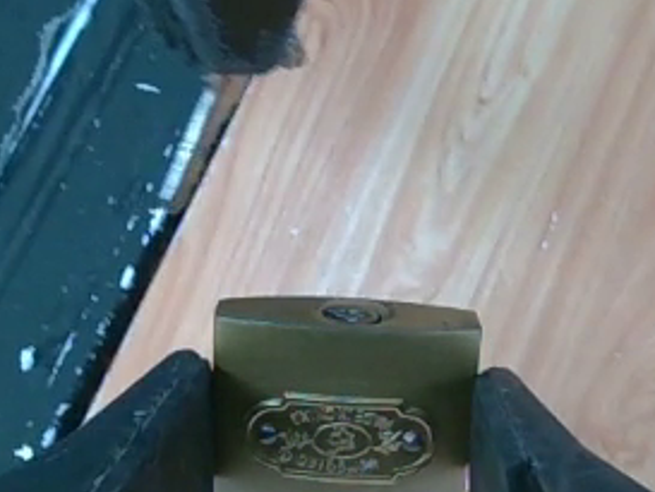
Estimate how far from the lens point (373, 70) is. Measure in inches. Format: JSON
=> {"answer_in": 14.4}
Camera distance of point (589, 262)? Measure in inches. Format: JSON
=> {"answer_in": 13.0}
How far apart are point (589, 262) and point (461, 186) in real space, point to point? Measure in inches. Format: JSON
=> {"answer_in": 2.0}
